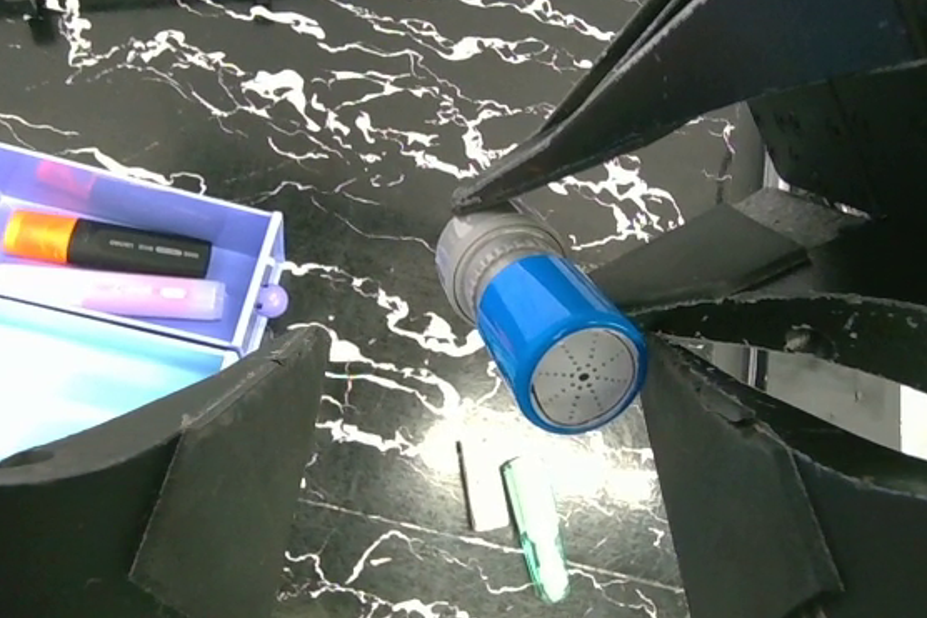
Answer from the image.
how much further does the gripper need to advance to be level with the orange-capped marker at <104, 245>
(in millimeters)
161 millimeters
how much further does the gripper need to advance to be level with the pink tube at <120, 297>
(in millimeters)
135 millimeters
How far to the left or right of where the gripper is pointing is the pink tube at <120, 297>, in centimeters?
left 20.3 centimeters
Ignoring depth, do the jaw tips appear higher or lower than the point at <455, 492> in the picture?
higher
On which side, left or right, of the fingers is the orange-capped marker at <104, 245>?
left
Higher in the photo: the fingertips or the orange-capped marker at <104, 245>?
the orange-capped marker at <104, 245>
